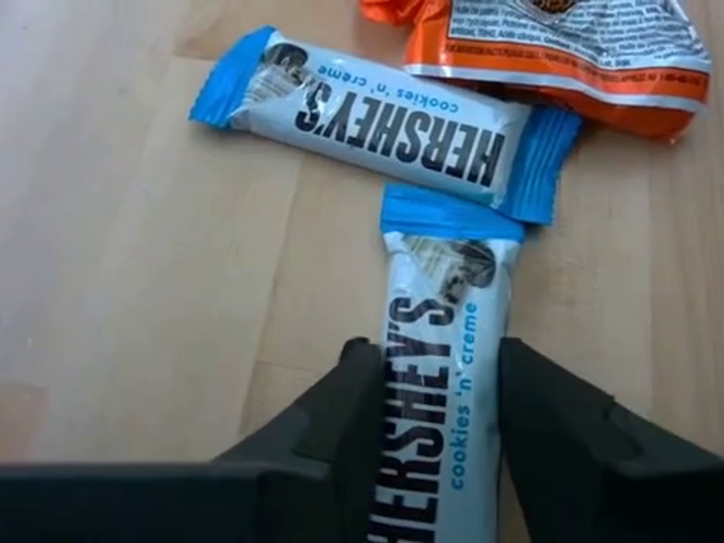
<question>Range to the spot at pixel (637,258)? Roughly is fine. Tell me briefly.</question>
<answer>0.12 meters.</answer>
<question>Range to the blue-and-white bar at (432,385)? Roughly is fine. Tell me briefly.</question>
<answer>0.10 meters.</answer>
<question>Range to the tabletop at (88,287)? Roughly is fine. Tell me briefly.</question>
<answer>0.12 meters.</answer>
